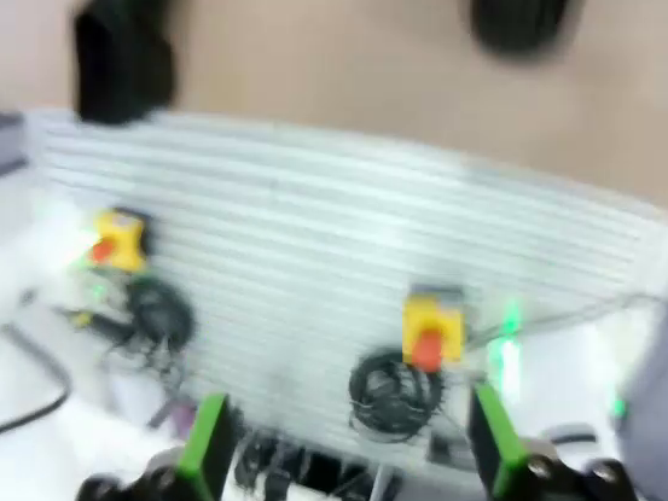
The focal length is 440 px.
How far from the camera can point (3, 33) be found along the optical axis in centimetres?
42.5

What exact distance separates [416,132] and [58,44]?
426 mm

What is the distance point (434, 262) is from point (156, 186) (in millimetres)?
420

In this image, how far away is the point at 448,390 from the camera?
598 millimetres

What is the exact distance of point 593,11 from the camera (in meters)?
0.254

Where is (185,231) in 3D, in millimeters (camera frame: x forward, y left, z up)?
(646, 227, 31)

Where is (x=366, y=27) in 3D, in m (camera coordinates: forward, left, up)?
(0.317, -0.025, 0.177)

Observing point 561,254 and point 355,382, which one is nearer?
point 561,254

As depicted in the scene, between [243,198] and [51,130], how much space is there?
1.366 ft

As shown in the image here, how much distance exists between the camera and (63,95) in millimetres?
438

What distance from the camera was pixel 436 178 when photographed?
1.613ft

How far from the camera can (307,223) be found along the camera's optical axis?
1.883ft

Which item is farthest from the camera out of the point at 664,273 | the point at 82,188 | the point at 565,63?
the point at 82,188

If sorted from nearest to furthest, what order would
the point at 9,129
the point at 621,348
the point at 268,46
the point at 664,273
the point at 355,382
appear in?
the point at 268,46 < the point at 664,273 < the point at 621,348 < the point at 355,382 < the point at 9,129

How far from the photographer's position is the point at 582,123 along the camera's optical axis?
29.5 centimetres

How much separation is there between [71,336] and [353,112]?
87.7 centimetres

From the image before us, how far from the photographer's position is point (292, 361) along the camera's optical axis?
69.6cm

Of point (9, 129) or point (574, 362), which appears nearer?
point (574, 362)

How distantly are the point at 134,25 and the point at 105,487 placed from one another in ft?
1.103

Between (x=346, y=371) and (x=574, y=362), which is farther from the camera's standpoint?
(x=346, y=371)

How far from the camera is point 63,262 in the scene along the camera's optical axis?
629 millimetres

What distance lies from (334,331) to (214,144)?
0.316 meters

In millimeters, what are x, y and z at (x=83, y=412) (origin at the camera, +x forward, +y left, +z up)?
(848, 579, -364)
